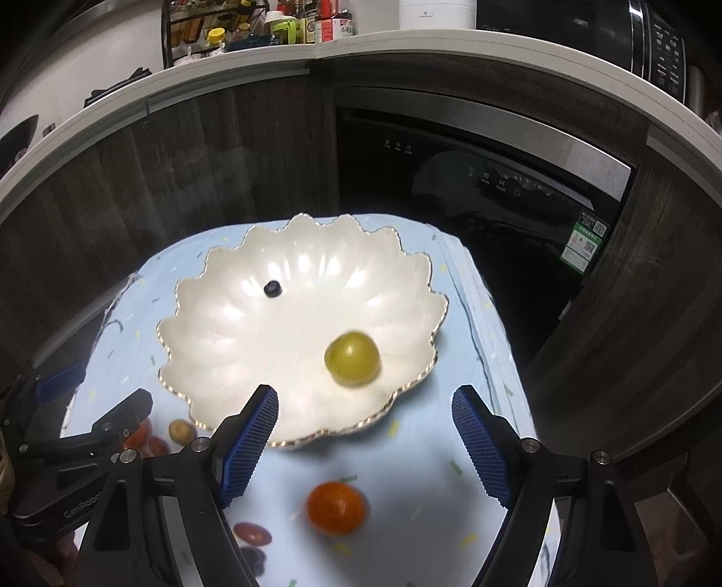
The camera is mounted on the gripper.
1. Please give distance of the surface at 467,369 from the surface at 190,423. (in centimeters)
28.9 cm
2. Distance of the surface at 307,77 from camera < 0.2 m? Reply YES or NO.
NO
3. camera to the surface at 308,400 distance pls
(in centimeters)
24.1 cm
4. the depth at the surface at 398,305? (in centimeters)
29.5 cm
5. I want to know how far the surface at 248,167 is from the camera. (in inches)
20.6 in
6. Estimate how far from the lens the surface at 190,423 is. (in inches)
8.8 in
